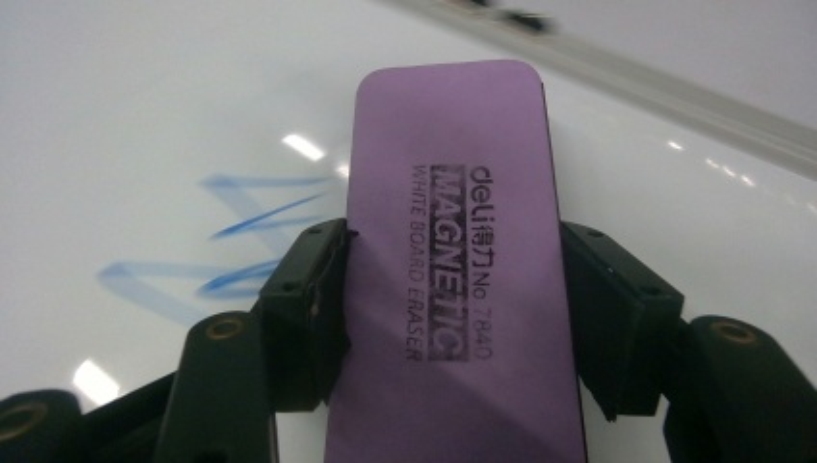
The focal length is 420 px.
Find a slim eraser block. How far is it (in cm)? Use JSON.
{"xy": [455, 392], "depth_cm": 7.6}
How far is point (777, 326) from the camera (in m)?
0.12
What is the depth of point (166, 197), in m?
0.14
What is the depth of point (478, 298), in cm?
8.1
